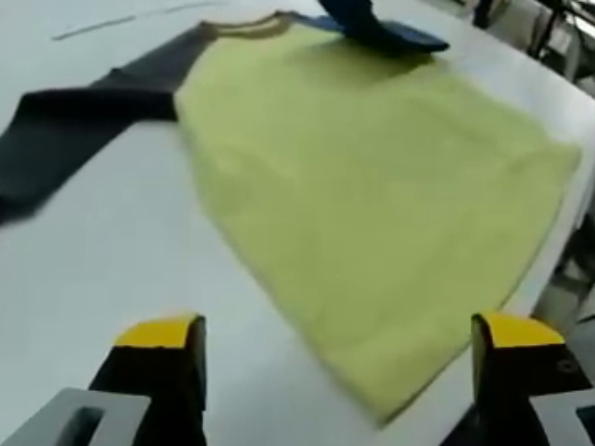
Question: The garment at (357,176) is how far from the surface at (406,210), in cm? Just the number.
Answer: 4.3

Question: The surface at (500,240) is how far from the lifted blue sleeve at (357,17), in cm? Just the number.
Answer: 28.5

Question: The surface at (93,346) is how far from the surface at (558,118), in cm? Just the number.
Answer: 54.3

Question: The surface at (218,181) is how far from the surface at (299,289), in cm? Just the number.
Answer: 9.1

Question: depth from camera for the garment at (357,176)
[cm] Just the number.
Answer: 25.4

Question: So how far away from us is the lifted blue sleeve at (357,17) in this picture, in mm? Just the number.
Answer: 348

